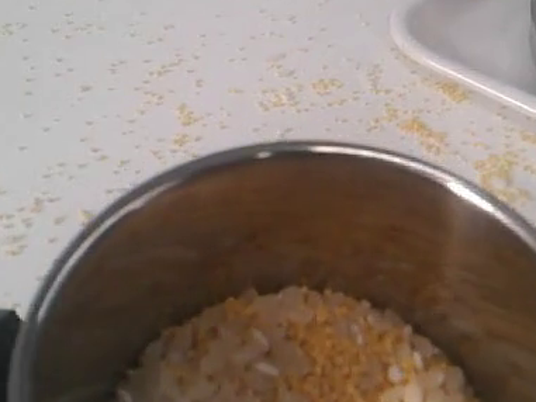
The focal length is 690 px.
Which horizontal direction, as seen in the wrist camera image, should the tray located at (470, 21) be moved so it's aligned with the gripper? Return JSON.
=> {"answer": "left"}
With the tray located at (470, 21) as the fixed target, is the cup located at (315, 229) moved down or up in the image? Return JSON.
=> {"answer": "up"}
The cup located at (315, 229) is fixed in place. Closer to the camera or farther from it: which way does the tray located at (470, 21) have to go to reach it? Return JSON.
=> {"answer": "closer"}
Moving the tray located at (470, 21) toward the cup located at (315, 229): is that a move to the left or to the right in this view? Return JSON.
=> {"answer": "left"}
